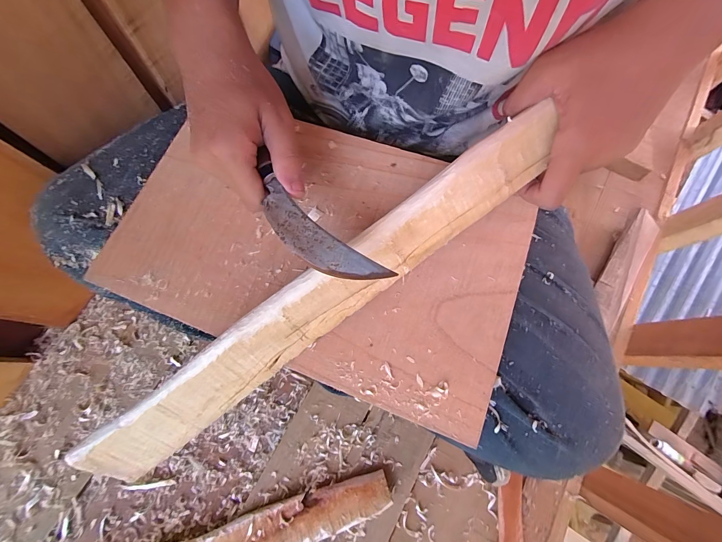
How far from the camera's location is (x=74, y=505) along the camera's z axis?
0.40 metres

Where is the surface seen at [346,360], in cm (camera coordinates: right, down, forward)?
(-1.1, 6.5, 23.6)

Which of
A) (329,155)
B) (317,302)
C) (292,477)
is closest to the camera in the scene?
(317,302)

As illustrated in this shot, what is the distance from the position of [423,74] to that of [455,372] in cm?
23.7

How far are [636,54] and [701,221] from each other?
417 millimetres

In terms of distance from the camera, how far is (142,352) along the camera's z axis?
1.463ft

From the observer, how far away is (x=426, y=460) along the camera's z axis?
42.7cm

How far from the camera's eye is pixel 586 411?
0.23 meters

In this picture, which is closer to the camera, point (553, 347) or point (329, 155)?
point (553, 347)

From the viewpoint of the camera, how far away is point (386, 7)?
0.756 feet

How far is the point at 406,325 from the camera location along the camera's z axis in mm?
243

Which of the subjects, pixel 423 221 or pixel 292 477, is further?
pixel 292 477

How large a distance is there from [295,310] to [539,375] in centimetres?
18.3

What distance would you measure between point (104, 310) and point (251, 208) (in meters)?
0.38

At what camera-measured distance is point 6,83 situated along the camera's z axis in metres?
0.28

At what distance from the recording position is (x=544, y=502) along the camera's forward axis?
41.8 cm

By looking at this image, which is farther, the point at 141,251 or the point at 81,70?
the point at 81,70

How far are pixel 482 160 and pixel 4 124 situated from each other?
42.2 centimetres

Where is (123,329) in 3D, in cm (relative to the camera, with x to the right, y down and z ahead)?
(-33.2, 8.2, 45.4)

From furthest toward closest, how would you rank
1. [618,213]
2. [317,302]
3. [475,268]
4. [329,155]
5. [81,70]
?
[618,213] → [81,70] → [329,155] → [475,268] → [317,302]

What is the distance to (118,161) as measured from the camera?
0.31m

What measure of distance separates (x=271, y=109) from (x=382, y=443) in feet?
1.34

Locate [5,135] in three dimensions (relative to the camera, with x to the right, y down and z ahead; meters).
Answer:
(-0.332, -0.126, 0.304)
